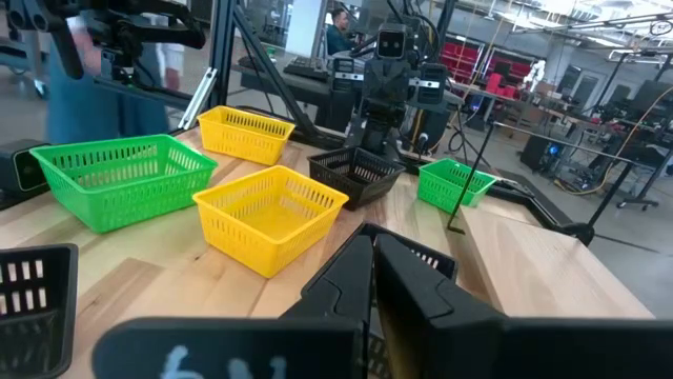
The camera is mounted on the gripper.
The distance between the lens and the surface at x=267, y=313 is 309 mm.
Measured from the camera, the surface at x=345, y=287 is 69 mm away.
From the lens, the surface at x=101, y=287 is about 288 mm away.
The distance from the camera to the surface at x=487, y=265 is 374 mm.
